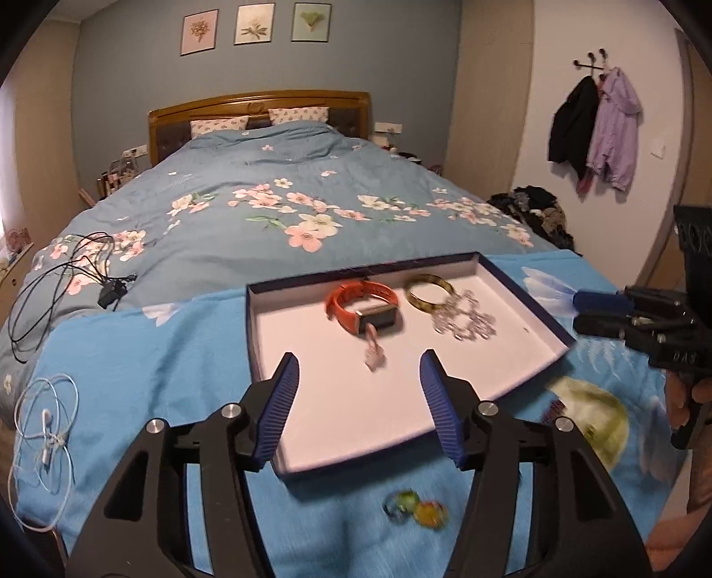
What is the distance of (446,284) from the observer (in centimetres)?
32.2

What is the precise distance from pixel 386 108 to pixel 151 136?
1.987 m

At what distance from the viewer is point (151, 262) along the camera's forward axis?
42.9 centimetres

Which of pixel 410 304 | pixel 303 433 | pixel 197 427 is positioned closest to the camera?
pixel 197 427

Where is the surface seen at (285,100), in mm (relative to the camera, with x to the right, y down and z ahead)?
(-557, -1409, 1669)

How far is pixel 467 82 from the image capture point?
1.811 m

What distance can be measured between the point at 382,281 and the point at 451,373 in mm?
131

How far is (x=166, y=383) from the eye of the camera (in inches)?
7.07

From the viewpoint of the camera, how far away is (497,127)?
1.696 meters

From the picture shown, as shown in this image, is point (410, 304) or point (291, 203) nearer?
point (410, 304)

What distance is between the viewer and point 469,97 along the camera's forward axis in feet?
6.091

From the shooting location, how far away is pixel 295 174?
94.9cm

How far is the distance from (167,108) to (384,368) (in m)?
2.397

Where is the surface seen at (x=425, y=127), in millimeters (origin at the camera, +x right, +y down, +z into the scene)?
(624, -1495, 2210)

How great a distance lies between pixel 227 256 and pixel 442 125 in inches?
100.68

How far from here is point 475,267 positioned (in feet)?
1.167

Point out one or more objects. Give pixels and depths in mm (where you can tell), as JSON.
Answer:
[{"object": "small pink charm", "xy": [373, 354], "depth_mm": 225}, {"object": "blue cloth", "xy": [134, 369], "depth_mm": 180}, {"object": "orange watch", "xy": [363, 305]}, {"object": "amber bangle", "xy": [430, 291]}, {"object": "tray", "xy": [256, 338]}, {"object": "clear bead bracelet", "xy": [465, 318]}]

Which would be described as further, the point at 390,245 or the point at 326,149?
the point at 326,149
